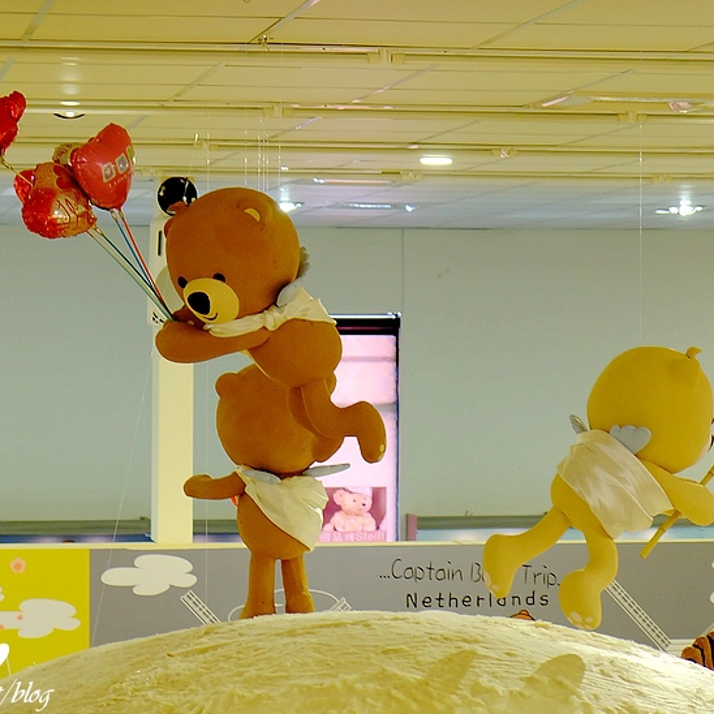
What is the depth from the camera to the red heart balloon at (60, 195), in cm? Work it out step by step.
Edges: (37, 164), (71, 237)
Real size across the line of sight ≈ 20.6 cm
Apparent size = √((71 - 37)² + (237 - 164)²) = 81 px
Focal length ≈ 2700 px
Distance = focal length × real size / apparent size = 2700 × 20.6 / 81 = 686.7 cm
